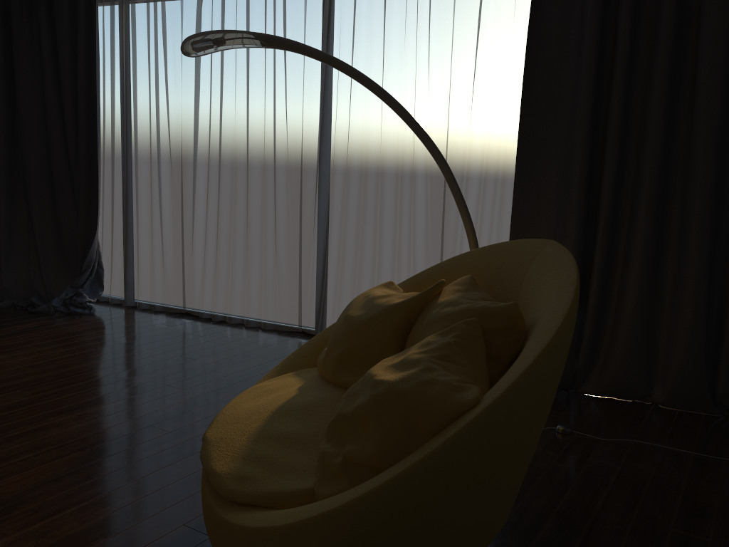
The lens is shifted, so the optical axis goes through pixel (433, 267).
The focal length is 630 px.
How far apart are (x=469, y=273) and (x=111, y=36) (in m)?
4.07

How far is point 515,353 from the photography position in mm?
1945

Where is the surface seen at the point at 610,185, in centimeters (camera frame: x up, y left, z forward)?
(43, -93, 329)

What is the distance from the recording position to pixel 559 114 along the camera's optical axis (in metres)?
3.40

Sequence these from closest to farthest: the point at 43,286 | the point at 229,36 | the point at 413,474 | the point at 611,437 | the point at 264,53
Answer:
the point at 413,474, the point at 229,36, the point at 611,437, the point at 264,53, the point at 43,286

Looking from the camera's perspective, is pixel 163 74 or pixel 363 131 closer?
pixel 363 131

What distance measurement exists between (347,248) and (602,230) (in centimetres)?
181

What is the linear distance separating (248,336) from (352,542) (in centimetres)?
339

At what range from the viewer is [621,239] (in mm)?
3414

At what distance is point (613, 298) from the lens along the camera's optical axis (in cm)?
348

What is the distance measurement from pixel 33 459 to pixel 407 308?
5.51 feet

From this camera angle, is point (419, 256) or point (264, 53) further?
point (264, 53)

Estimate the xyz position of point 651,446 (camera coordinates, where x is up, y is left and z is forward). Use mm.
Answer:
(-841, -1022, 2943)

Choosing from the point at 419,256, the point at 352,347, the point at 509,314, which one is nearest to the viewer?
the point at 509,314

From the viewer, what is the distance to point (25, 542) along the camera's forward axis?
1.96 m

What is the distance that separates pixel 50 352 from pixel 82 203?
1.60 metres

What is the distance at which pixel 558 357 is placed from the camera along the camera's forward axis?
4.97 ft

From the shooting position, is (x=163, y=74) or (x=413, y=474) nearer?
(x=413, y=474)

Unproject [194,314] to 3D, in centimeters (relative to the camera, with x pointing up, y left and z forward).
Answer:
(-37, 189, 497)

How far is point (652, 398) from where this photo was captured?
136 inches

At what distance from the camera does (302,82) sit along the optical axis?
4.36 meters

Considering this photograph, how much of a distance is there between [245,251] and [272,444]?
125 inches

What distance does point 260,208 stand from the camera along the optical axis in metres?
4.64
